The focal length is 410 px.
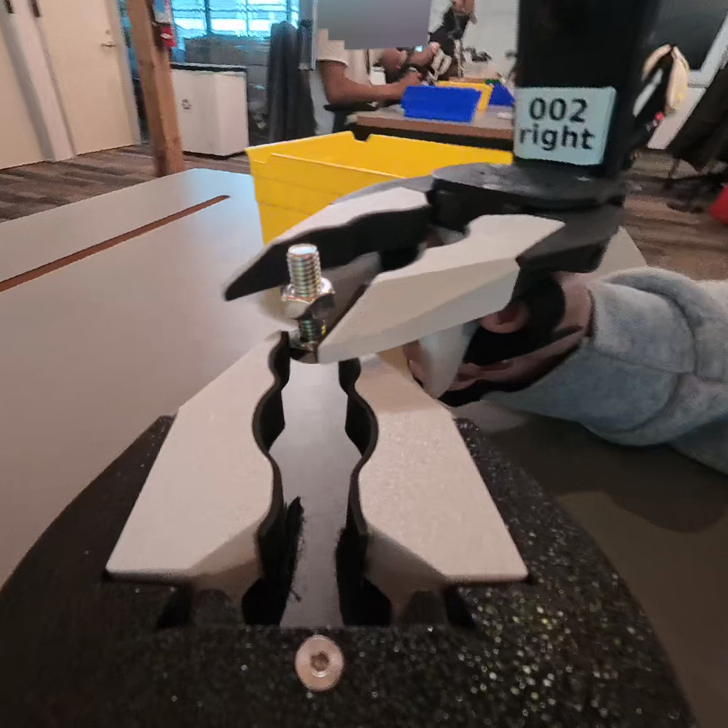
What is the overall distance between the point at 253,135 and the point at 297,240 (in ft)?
17.798

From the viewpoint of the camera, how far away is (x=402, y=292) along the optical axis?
0.113m

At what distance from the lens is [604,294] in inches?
9.12

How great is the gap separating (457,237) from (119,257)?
15.22 inches

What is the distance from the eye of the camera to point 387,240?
17.3cm

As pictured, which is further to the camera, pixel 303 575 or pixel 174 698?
pixel 303 575

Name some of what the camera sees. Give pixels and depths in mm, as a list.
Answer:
- silver nut (304, 295): 124 mm
- grey table (11, 392): 234 mm
- silver bolt (303, 263): 120 mm

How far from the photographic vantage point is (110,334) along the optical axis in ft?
0.983

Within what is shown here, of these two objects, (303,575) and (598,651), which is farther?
(303,575)

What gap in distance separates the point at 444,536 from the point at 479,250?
8.9 cm

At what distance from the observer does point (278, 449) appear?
0.227m

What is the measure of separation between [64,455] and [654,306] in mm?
321

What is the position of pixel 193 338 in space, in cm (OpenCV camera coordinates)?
(-13.5, -2.0, 30.7)

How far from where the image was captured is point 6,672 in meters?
0.045

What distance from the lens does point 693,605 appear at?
0.187m

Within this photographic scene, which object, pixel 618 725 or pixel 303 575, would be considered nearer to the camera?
pixel 618 725

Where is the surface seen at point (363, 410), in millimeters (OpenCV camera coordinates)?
(-1, 11, 99)

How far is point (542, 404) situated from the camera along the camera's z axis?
0.800ft
